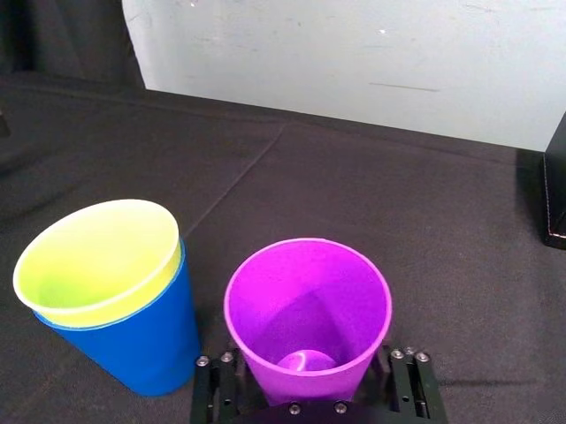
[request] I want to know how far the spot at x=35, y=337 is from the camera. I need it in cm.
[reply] 21.8
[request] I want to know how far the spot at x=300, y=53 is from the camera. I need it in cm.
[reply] 68.0
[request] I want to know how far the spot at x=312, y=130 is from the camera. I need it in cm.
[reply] 41.3
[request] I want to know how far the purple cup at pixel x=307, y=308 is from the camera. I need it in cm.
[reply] 18.1
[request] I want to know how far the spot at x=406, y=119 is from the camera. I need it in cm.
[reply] 66.6
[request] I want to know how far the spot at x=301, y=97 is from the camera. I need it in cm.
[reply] 73.8
